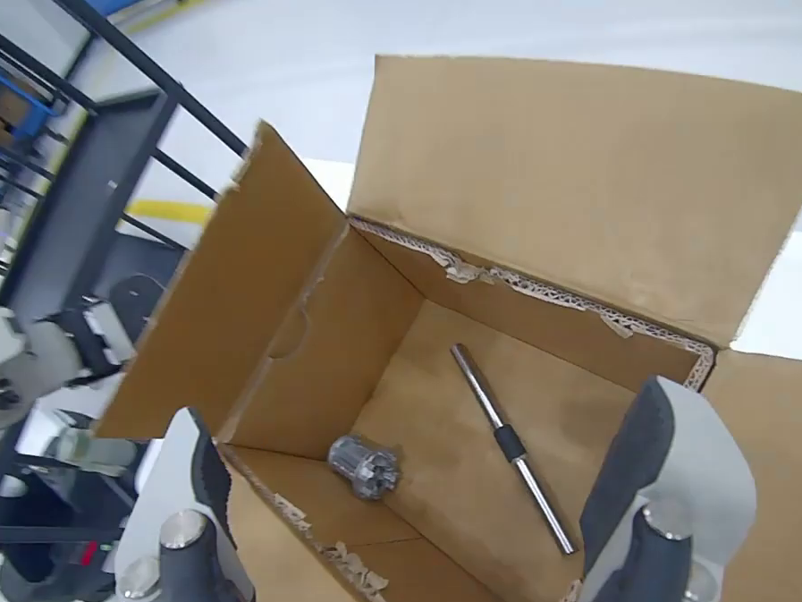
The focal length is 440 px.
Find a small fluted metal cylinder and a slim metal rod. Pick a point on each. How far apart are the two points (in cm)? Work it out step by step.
Small fluted metal cylinder: at (365, 473), depth ≈ 40.0 cm
Slim metal rod: at (510, 447), depth ≈ 39.1 cm
Difference in the image plane ≈ 13.5 cm
Depth difference = 40.0 - 39.1 = 0.9 cm
Distance = √(difference in the image plane² + depth difference²) = √(13.5² + 0.9²) = 13.5 cm
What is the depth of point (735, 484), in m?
0.077
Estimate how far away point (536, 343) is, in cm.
41.4
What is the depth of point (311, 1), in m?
2.150
